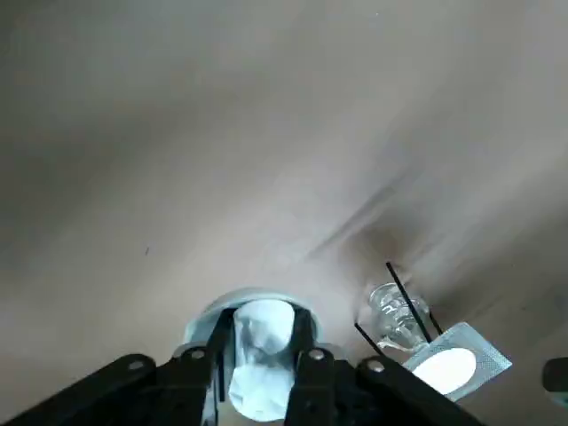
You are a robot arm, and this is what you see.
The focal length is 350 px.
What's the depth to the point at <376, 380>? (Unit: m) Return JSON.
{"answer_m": 0.096}

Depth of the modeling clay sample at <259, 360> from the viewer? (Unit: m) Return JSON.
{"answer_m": 0.134}

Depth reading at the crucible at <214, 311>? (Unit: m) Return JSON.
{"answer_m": 0.149}

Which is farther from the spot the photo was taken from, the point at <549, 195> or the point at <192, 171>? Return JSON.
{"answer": "point at <549, 195>"}

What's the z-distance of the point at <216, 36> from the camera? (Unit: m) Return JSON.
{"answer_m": 0.298}

